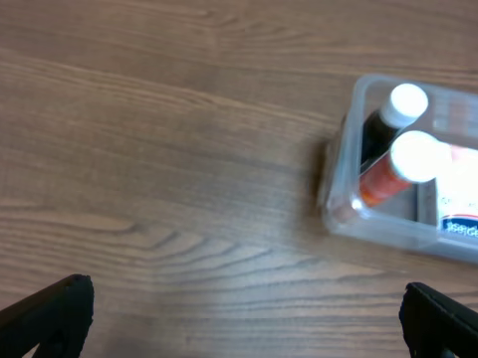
jaw tips to the bottle located at (416, 159) forward along the gripper's pointing direction (cm)	12.0
the bottle located at (416, 159) left-right relation to gripper	right
side offset from the fingertips to the container located at (476, 122) (cm)	right: 21.7
depth reading for the container located at (476, 122) (cm)	30.2
